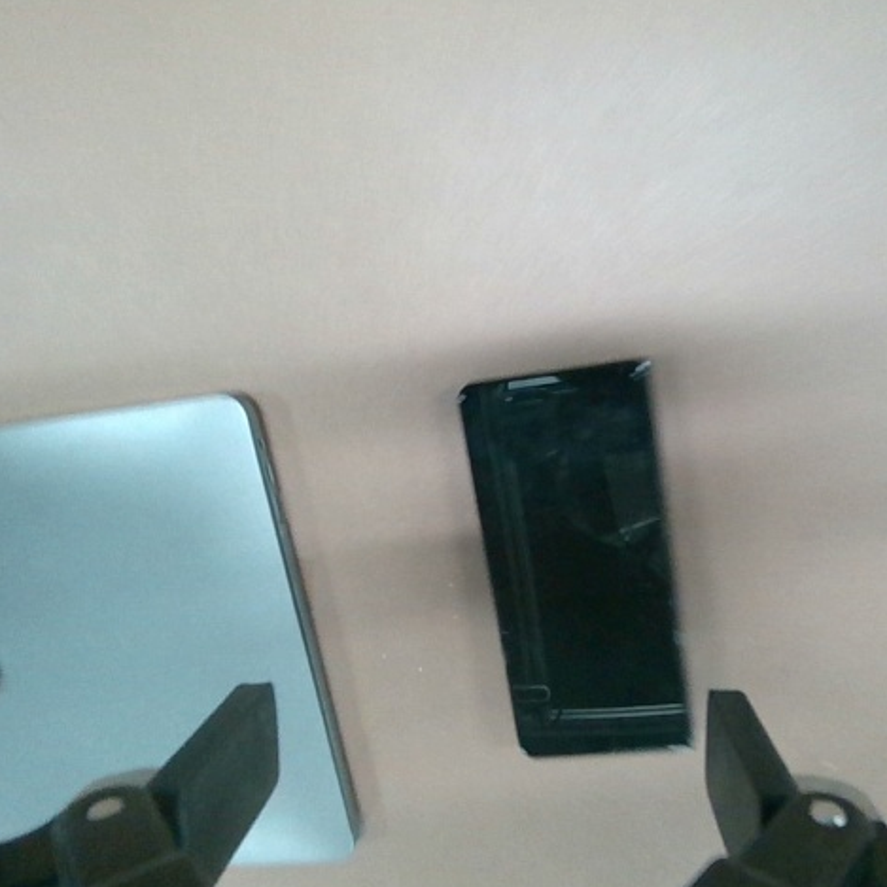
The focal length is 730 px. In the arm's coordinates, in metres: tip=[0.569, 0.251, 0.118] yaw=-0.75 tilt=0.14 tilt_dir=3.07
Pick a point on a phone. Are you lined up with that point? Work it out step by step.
Phone: pixel (579, 553)
Going straight down, the gripper lands at: (548, 534)
Error right in the picture ≈ 0.012 m
Error up in the picture ≈ -0.007 m
Picture right, in the arm's axes = (cos(yaw), sin(yaw)) = (cos(-0.75), sin(-0.75)) = (0.732, -0.682)
Picture up, in the arm's axes = (-sin(yaw), cos(yaw)) = (0.682, 0.732)
Move = error right * picture right + error up * picture up = 0.012 * (0.732, -0.682) + (-0.007) * (0.682, 0.732) = (0.004, -0.013) m
Goal = tip + move = (0.569, 0.251) + (0.004, -0.013) = (0.573, 0.238) m
Length of the move = sqrt(0.004^2 + (-0.013)^2) = 0.014 m
Lined up (within 0.02 m)? 0.014 < 0.02, so yes
